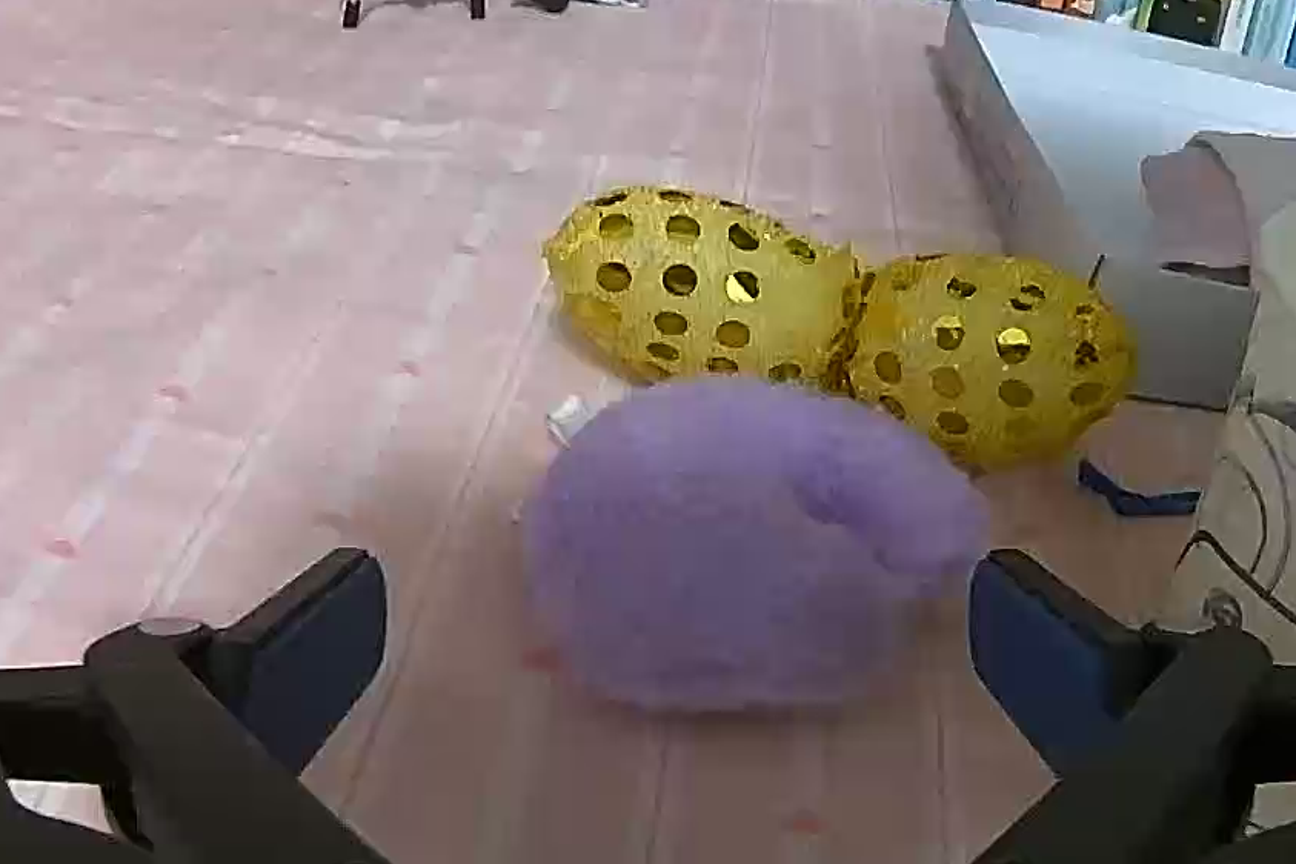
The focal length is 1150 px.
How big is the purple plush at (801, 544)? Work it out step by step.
Physical span ≈ 7.2 cm
Endpoints: (525, 544), (983, 544)
Span in the image = 983 - 525 = 458 px
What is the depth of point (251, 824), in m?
0.065
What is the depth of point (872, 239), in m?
0.322
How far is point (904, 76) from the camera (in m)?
0.449
